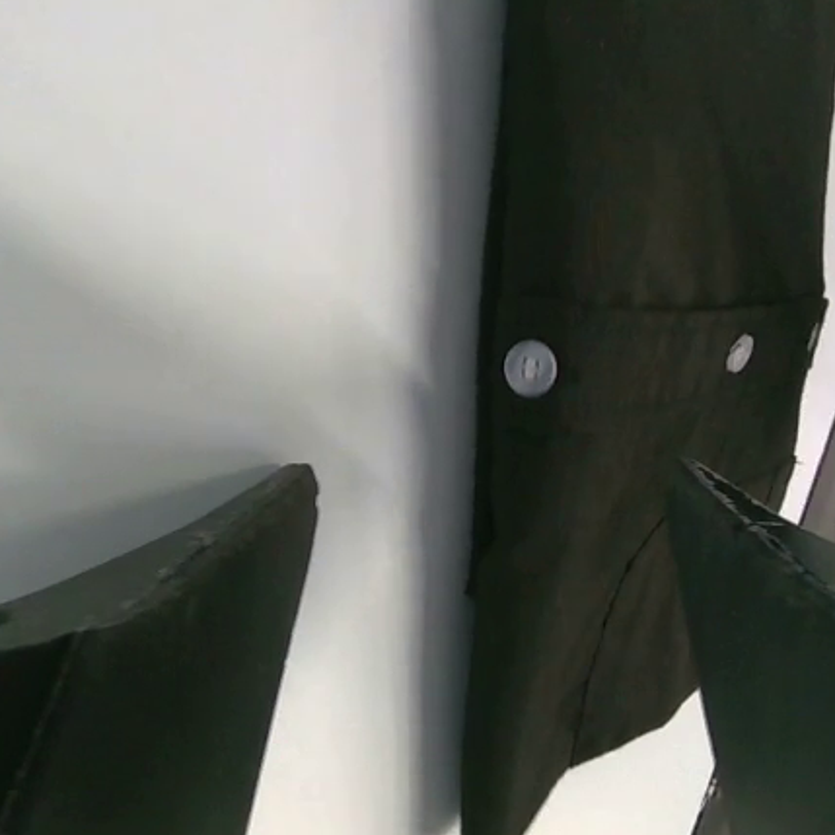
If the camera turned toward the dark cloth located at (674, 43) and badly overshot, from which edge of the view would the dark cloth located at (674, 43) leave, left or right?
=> left
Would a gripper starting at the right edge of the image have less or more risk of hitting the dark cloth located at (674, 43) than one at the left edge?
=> more
